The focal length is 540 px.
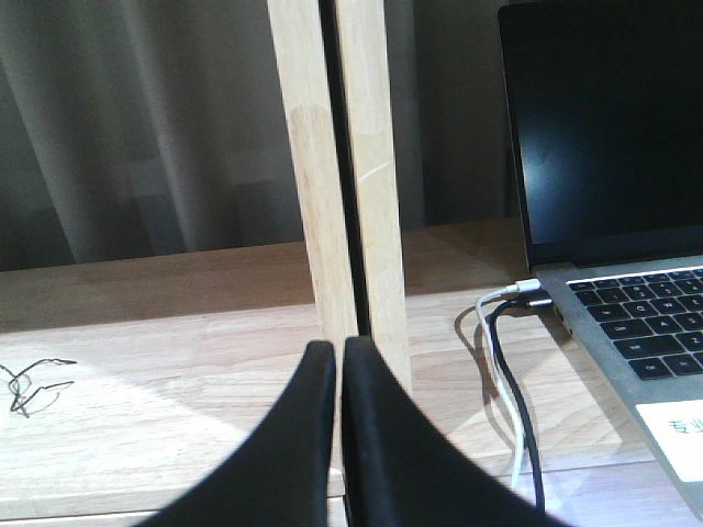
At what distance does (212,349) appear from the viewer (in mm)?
418

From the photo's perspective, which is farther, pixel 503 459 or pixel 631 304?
pixel 631 304

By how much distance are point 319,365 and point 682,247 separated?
0.437 m

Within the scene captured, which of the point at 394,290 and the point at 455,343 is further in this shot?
the point at 455,343

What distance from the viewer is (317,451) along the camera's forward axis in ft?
0.247

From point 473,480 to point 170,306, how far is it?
0.451 meters

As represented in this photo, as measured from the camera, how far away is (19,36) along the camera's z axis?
0.557 m

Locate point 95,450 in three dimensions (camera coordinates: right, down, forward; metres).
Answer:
(-0.149, 0.129, 0.338)

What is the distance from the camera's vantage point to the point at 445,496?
6.3 centimetres

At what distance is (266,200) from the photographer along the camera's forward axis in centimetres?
67.0

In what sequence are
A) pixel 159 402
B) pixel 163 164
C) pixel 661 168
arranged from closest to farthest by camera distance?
pixel 159 402 < pixel 661 168 < pixel 163 164

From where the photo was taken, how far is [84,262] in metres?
0.643

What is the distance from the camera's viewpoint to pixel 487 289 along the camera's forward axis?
0.447 meters

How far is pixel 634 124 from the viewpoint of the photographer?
440 mm

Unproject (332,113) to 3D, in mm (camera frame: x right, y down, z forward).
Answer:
(-2, -52, 222)

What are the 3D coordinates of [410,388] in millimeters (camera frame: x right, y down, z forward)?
(38, 77, 286)

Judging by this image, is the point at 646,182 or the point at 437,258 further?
the point at 437,258

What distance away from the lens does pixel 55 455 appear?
34.0cm

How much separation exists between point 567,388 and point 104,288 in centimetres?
41.8

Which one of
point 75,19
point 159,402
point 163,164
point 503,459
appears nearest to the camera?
point 503,459

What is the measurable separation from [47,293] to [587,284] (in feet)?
1.596

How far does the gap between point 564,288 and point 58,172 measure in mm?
537

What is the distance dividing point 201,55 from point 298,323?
32.8 centimetres
